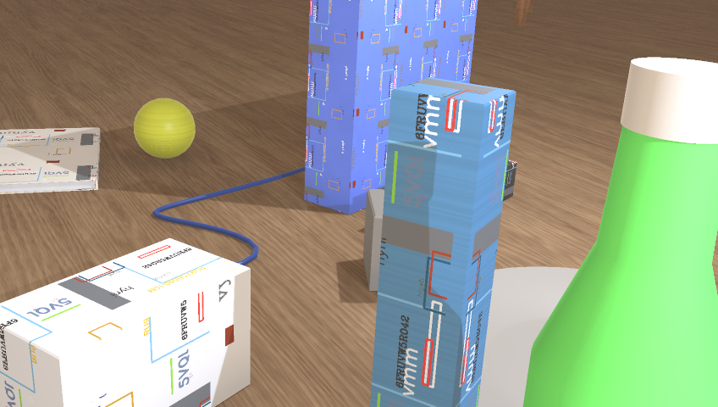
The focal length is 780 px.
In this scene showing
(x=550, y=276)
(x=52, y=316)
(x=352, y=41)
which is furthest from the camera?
(x=352, y=41)

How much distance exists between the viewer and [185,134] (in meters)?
0.845

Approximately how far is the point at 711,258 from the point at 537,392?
6.4cm

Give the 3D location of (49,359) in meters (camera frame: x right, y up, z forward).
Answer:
(-0.137, -0.069, 0.344)

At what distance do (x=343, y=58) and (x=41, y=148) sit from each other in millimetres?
371

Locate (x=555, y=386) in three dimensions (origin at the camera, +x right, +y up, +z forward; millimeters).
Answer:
(57, -53, 227)

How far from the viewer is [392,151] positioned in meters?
0.340

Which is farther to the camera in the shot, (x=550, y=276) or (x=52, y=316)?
(x=550, y=276)

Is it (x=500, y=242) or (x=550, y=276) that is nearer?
(x=550, y=276)

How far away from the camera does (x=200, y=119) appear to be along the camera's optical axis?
1.041m

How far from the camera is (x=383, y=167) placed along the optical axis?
0.761 m

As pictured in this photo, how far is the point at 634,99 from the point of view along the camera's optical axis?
0.680 ft

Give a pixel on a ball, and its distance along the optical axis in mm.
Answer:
(164,128), 831 mm

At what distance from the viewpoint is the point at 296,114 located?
3.594 feet

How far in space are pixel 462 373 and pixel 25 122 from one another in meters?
0.795

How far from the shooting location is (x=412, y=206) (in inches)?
13.48

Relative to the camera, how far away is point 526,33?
2053mm

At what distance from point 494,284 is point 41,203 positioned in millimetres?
425
